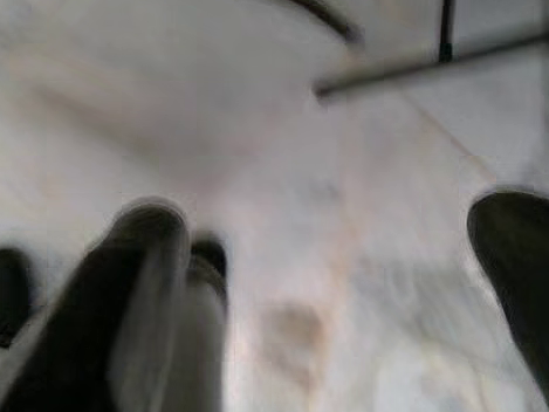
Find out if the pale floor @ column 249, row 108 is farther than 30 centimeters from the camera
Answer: Yep
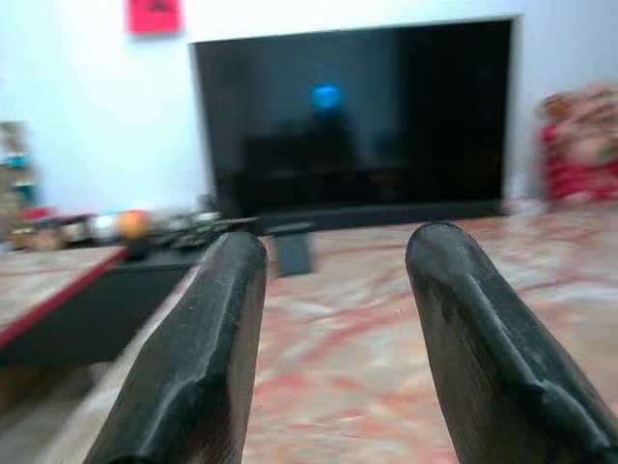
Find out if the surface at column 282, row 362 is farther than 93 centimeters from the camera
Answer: Nope
